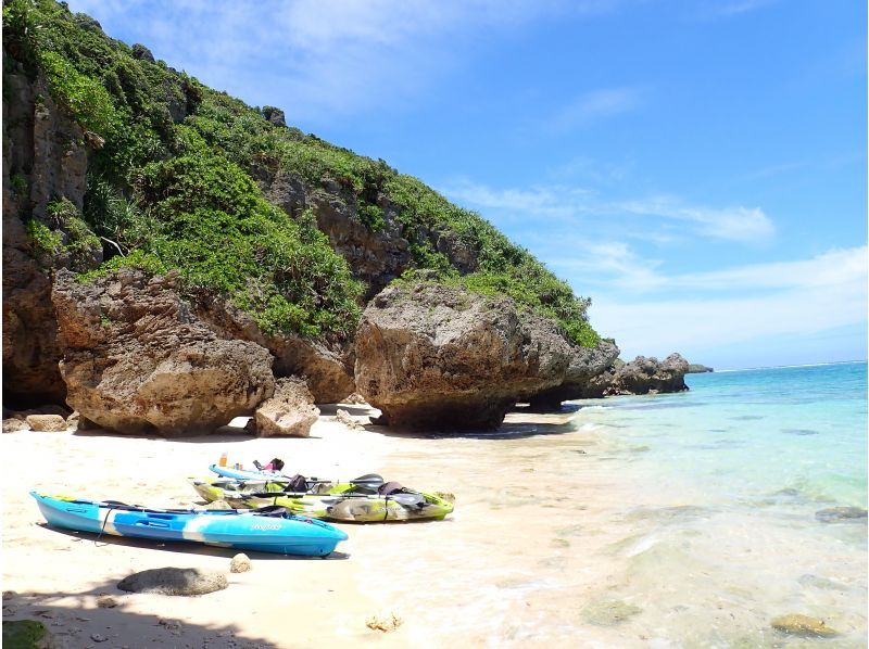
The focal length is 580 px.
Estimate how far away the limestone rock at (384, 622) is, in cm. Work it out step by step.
Edge pixels: (366, 627), (402, 619)
Real size ≈ 30.3 cm
Size in the image = √((402 − 366)² + (627 − 619)²) = 37 px
Distance = focal length × real size ÷ size in the image = 580 × 30.3 ÷ 37 = 475.0 cm
